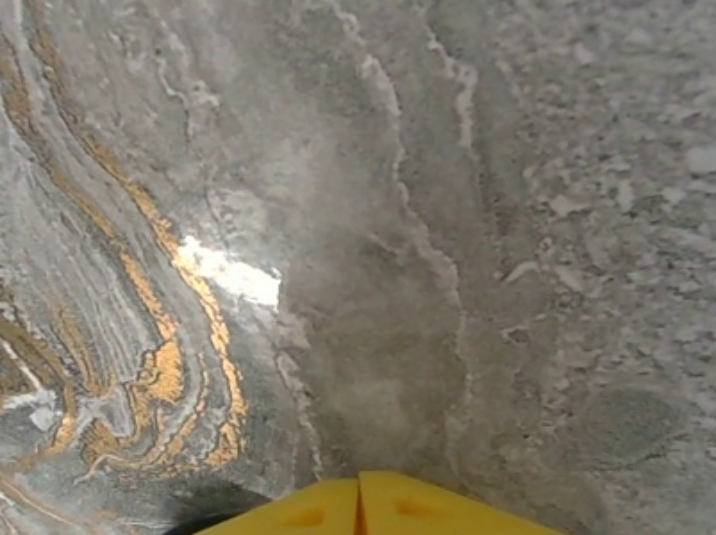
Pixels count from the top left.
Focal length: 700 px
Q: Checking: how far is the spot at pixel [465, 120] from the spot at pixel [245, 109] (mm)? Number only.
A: 23
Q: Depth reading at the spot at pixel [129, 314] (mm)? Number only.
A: 89
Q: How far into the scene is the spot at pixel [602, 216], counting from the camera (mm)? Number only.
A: 70
